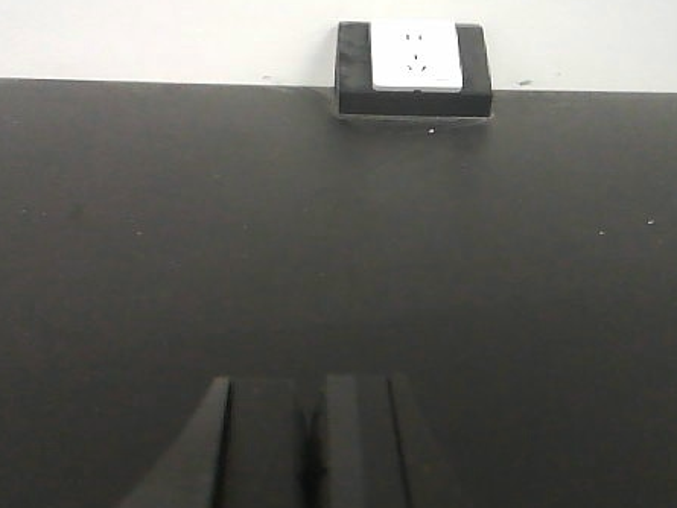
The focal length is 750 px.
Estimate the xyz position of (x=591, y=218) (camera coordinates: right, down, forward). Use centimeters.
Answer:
(17.9, -2.6, 54.2)

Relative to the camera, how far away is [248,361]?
384 mm

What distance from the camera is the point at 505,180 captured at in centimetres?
59.5

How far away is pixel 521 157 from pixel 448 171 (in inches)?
2.90

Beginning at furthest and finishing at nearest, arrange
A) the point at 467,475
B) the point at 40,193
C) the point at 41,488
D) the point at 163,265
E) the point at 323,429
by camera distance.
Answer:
the point at 40,193
the point at 163,265
the point at 467,475
the point at 41,488
the point at 323,429

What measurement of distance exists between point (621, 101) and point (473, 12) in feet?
0.567

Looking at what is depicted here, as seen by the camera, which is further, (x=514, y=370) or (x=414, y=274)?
(x=414, y=274)

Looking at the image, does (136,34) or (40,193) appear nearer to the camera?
(40,193)

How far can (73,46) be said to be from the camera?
0.754m

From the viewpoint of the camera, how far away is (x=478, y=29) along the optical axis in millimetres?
755

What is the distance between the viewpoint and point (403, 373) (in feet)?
1.252

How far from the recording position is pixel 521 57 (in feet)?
2.575

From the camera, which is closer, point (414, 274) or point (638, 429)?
point (638, 429)

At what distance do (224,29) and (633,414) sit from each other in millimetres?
556

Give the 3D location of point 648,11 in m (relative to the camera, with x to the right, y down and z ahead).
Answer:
(0.311, -0.244, 0.768)

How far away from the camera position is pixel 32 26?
0.743 meters

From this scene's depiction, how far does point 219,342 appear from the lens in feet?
1.297

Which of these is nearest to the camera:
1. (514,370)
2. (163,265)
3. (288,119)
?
(514,370)

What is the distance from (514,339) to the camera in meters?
0.412

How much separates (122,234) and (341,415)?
414 millimetres

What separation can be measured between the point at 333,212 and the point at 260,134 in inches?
6.31

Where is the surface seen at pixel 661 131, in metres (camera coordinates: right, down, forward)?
(0.293, -0.112, 0.697)

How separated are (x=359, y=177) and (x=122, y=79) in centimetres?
32.5
